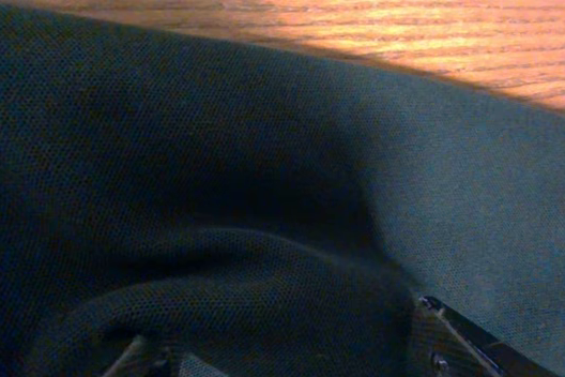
Operator question: is the black fabric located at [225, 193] to the gripper's left in this view?
Answer:
Yes
Depth of the black fabric from the viewer (cm)?
Answer:
10.7 cm
Looking at the wrist camera feed, what's the up/down separation between the black fabric and the gripper's pointing line (cm)?
Answer:
Up by 2.5 cm
